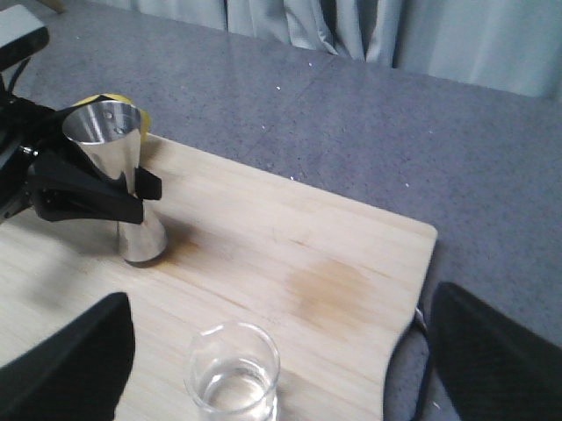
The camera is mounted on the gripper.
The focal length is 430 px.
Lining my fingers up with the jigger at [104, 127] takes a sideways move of 11.8 centimeters left.
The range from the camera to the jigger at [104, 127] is 28.8 centimeters.
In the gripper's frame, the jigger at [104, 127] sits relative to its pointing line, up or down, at 1.6 centimeters up.
